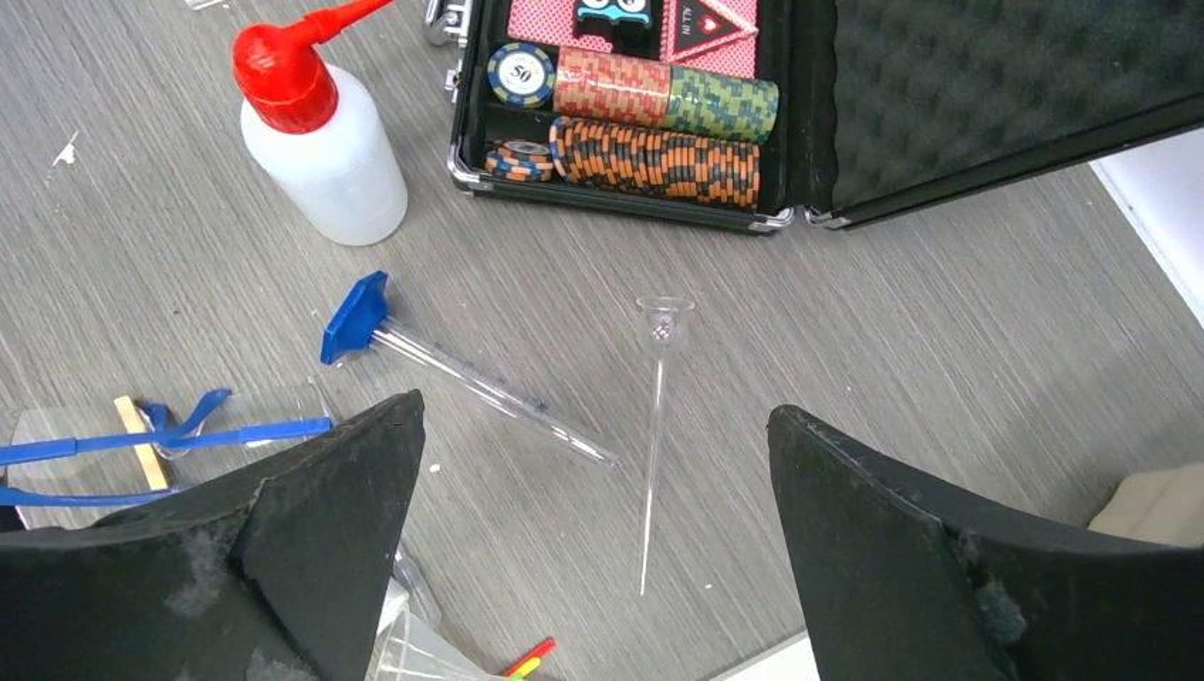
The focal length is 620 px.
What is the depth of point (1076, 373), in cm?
42.1
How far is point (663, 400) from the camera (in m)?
0.373
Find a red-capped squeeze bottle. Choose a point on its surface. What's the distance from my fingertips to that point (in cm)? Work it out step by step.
Where the fingertips would meet: pixel (592, 412), depth ≈ 14.9 cm
Red-capped squeeze bottle: pixel (315, 138), depth ≈ 26.0 cm
Ahead = object depth - fingertip depth = 26.0 - 14.9 = 11.1 cm
Right of the fingertips ≈ -12.0 cm
Down from the fingertips ≈ -10.4 cm
Distance = sqrt(ahead^2 + right^2 + down^2) = sqrt(11.1^2 + (-12.0)^2 + (-10.4)^2) = 19.4 cm
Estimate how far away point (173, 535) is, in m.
0.065
